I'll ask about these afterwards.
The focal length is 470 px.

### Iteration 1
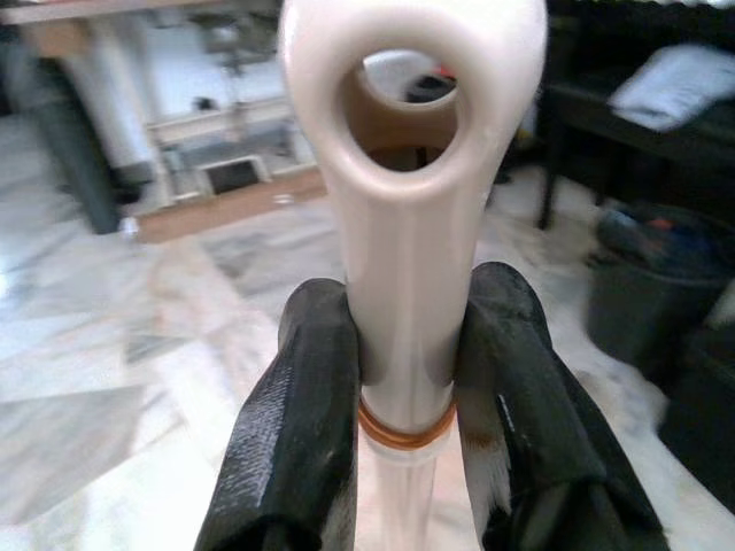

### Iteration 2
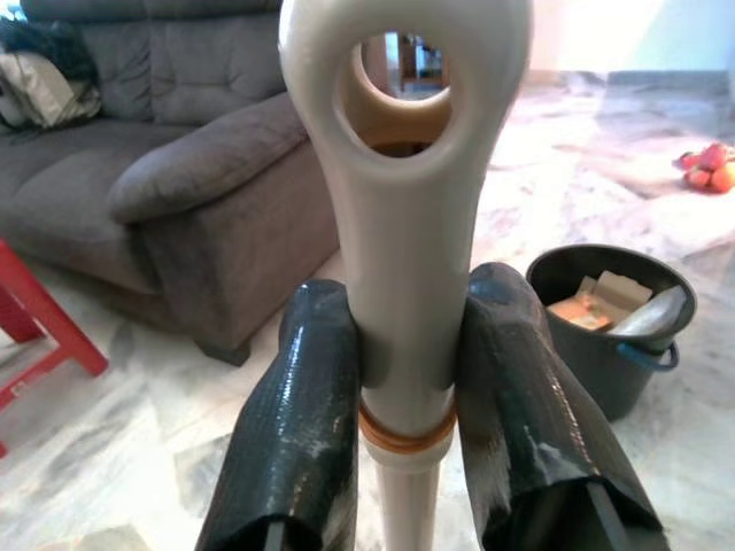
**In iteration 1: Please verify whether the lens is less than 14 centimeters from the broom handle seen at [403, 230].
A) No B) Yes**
B

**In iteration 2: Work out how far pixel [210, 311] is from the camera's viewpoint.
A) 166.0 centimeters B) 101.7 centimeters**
B


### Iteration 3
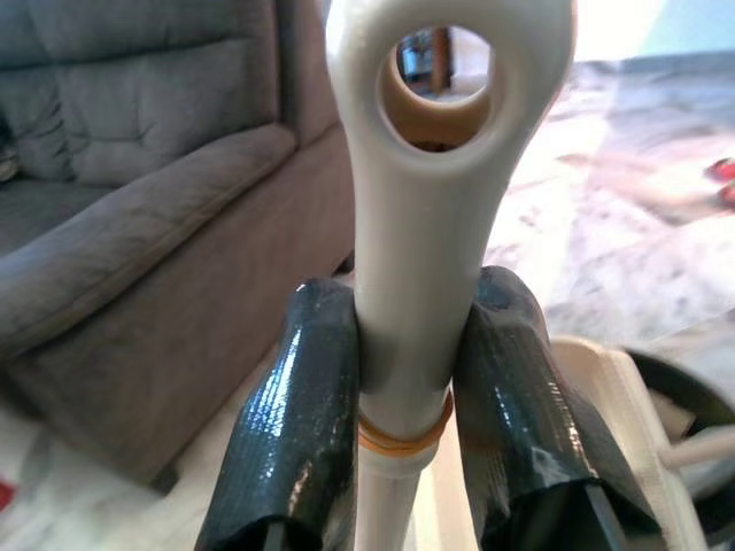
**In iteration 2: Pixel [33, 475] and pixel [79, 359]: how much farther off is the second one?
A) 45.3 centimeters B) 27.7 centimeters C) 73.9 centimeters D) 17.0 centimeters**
D


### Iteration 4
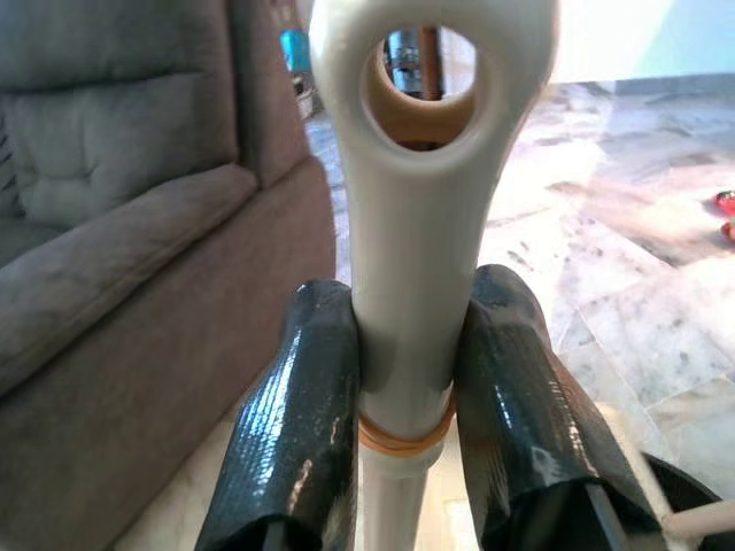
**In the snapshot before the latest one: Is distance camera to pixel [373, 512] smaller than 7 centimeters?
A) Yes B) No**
B


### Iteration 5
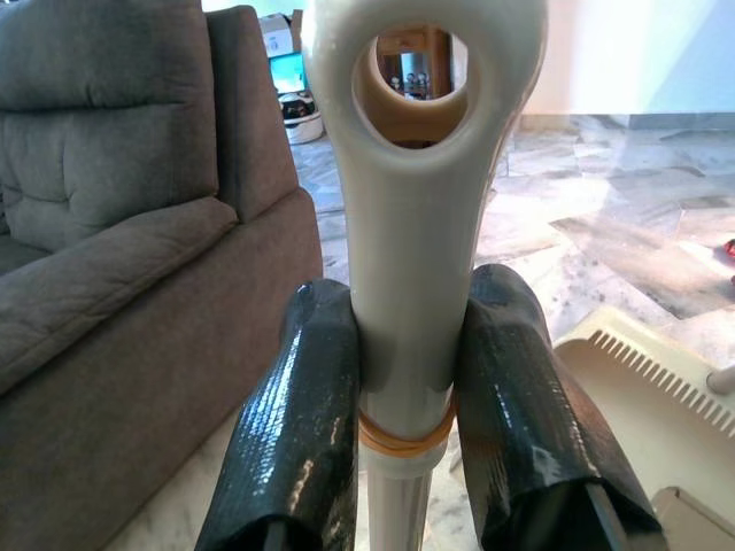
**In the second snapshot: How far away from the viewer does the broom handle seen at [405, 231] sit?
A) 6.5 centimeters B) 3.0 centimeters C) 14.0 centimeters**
A

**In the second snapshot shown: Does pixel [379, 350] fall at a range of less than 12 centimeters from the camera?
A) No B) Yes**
B

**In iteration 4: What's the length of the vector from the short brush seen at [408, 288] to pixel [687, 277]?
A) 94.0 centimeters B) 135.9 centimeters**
B

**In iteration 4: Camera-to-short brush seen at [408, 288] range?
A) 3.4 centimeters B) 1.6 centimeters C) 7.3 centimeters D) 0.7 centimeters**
C

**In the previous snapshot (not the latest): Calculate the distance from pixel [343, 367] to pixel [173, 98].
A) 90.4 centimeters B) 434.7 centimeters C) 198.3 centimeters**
A

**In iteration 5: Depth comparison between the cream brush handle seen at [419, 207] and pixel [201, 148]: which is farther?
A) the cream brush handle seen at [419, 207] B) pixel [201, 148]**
B

